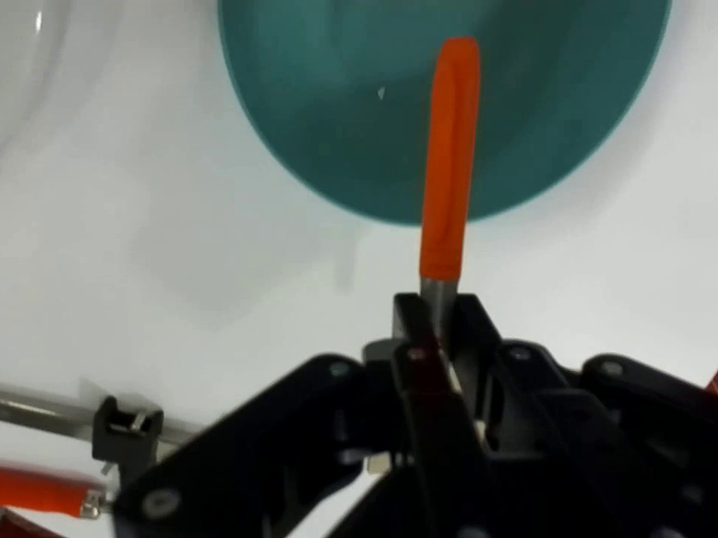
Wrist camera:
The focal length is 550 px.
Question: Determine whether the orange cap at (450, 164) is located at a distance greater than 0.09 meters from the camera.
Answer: yes

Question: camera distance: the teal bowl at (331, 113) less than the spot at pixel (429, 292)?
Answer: no

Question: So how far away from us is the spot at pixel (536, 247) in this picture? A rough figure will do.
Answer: 0.34 meters

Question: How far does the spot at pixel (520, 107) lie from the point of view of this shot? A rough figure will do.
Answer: 0.28 meters

